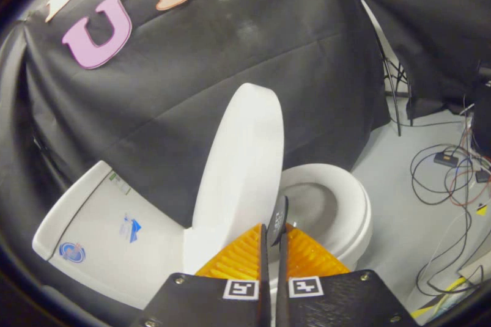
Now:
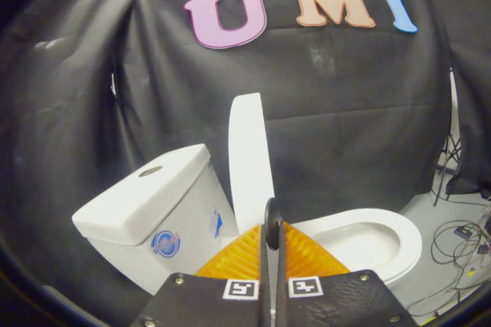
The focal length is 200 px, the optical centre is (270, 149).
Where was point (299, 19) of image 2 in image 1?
[159, 6]
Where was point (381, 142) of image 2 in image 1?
[296, 88]
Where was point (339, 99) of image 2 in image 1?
[228, 62]
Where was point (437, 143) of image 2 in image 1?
[369, 70]
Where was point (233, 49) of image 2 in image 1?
[112, 60]
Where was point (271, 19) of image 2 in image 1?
[135, 17]
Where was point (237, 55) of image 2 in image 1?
[118, 64]
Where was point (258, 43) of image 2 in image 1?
[132, 44]
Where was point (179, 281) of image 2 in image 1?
on the gripper
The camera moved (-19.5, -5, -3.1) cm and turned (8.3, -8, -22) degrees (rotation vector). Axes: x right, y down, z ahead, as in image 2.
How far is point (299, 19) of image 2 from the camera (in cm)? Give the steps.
In image 1: (159, 6)
Lens distortion: too large to triangulate
Depth by eye ≈ 60.7 cm
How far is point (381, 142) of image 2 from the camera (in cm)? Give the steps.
In image 1: (296, 88)
Lens distortion: too large to triangulate
Depth by eye ≈ 75.7 cm
